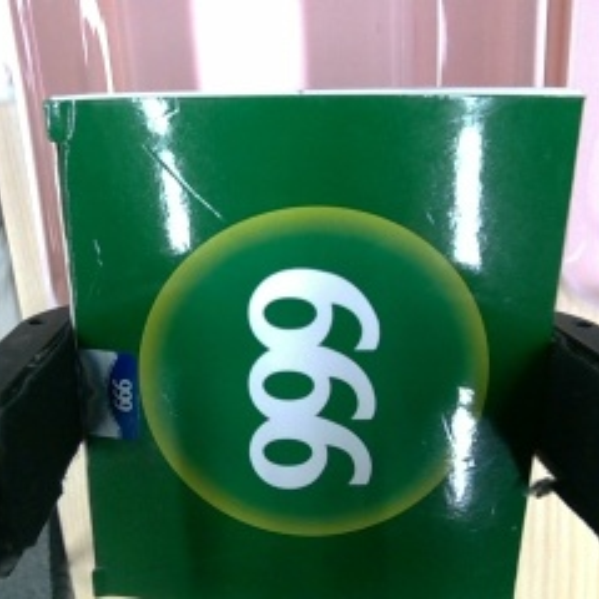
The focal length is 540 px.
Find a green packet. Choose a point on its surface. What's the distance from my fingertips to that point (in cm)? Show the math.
Where the fingertips would meet: at (294, 330), depth ≈ 11.2 cm
Green packet: at (315, 233), depth ≈ 7.6 cm
Ahead = object depth − fingertip depth = 7.6 − 11.2 = -3.6 cm
Right of the fingertips ≈ 0.0 cm
Down from the fingertips ≈ -1.6 cm
Straight-line distance = √(ahead² + right² + down²) = √((-3.6)² + 0.0² + (-1.6)²) = 3.9 cm
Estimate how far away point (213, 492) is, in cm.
8.6
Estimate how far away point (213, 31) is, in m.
0.273
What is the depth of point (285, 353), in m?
0.080
